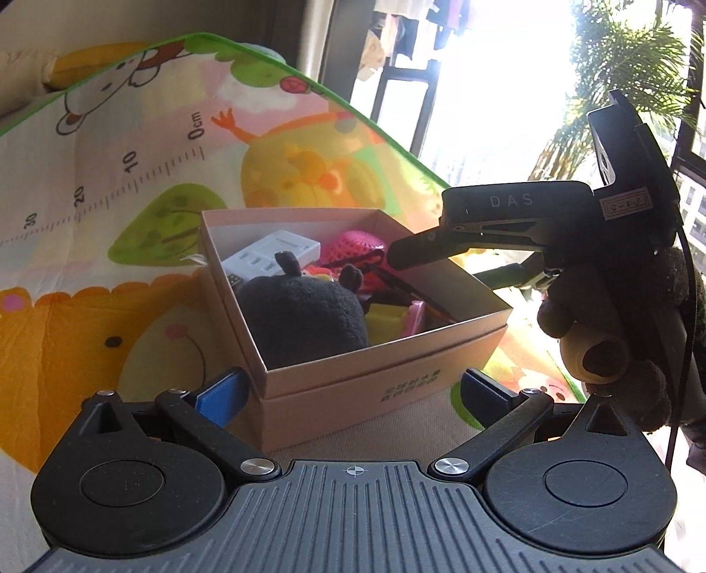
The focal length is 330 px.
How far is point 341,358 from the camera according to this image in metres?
0.157

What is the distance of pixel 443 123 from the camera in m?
2.435

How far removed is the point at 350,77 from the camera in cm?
97.2

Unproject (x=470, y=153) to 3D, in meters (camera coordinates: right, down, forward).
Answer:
(0.905, -1.060, 2.285)

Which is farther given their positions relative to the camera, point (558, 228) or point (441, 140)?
point (441, 140)

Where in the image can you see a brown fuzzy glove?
(596, 353)

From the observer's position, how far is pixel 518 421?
7.7 centimetres

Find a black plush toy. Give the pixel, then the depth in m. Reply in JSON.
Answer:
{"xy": [305, 313], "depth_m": 0.188}

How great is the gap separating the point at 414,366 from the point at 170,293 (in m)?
0.219

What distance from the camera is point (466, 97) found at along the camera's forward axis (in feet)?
7.009

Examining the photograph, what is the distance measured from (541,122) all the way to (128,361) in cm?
210.1

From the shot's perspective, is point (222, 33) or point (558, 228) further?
point (222, 33)

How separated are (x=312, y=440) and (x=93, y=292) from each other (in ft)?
0.779

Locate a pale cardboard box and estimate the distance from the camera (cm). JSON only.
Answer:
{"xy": [380, 353], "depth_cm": 17.1}

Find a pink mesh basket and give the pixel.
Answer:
(358,247)

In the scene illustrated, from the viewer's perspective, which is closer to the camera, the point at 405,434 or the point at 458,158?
the point at 405,434

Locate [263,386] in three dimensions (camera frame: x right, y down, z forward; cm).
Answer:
(-4.1, 4.3, 14.2)

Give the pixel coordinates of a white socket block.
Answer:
[270,251]

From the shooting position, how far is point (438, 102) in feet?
7.875

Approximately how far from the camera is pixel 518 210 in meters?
0.141

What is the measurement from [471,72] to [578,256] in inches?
101.46

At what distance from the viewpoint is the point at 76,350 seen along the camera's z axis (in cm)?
18.0
